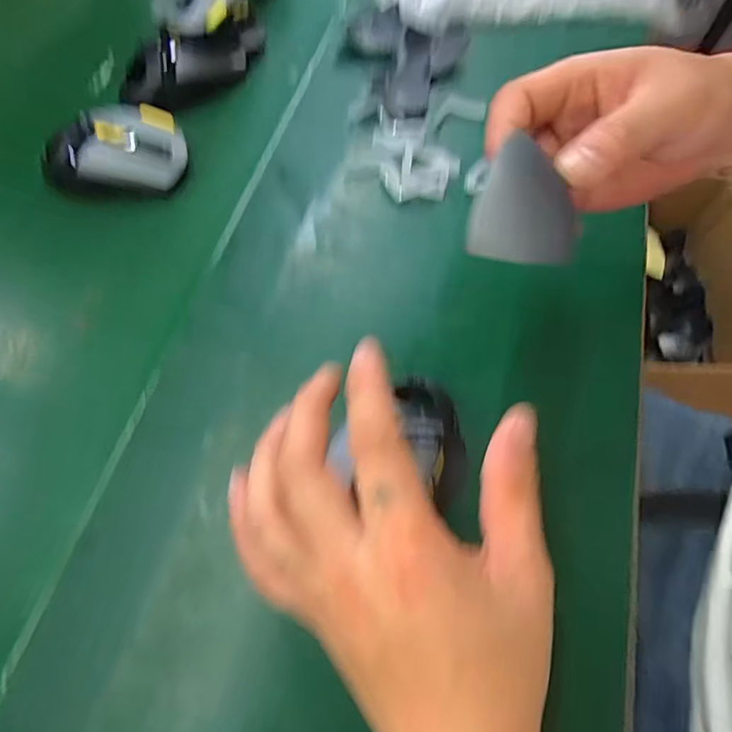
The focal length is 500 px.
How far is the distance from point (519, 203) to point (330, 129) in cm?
33.8

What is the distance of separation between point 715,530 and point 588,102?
286mm

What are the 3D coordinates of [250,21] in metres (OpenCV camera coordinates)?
(-0.108, -0.323, 0.465)

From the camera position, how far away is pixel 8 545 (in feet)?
2.183

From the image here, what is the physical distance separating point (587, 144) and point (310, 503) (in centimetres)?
20.0

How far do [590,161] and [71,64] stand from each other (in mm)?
700

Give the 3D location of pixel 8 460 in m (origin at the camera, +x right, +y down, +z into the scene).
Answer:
(-0.516, 0.136, 0.716)

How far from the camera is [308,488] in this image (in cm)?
19.9

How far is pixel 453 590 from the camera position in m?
0.177

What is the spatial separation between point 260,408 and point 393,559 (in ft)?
0.559

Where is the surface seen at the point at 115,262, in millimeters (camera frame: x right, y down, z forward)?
(-404, -166, 800)

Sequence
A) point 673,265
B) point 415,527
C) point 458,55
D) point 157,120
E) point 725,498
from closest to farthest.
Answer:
point 415,527 → point 725,498 → point 157,120 → point 458,55 → point 673,265

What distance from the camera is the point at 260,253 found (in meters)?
0.361

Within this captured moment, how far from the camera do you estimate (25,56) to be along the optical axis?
61.7cm

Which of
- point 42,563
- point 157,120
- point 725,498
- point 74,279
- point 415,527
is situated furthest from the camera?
point 74,279

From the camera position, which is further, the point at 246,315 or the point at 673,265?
the point at 673,265

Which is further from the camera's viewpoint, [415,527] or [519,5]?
[519,5]

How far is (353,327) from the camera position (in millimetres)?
351

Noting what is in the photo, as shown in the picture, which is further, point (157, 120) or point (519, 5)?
point (519, 5)

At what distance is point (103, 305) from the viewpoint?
0.808 meters

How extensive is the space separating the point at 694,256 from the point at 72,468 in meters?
1.065

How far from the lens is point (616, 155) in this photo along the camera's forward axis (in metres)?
0.220

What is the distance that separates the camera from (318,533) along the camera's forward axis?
0.194 metres
